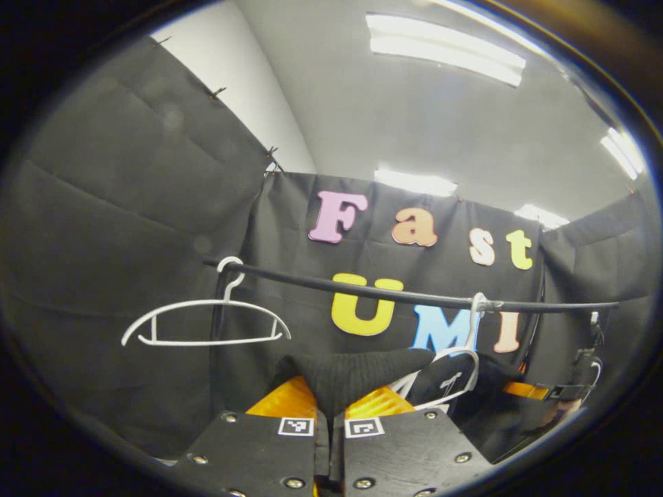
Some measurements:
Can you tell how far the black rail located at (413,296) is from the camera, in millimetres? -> 307 millimetres
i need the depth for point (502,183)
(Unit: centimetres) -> 226.1 centimetres
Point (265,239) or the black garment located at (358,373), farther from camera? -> point (265,239)
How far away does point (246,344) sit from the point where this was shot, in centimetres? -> 88.1 centimetres
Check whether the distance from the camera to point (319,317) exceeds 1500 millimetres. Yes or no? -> no
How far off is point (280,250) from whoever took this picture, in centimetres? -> 116.0 centimetres
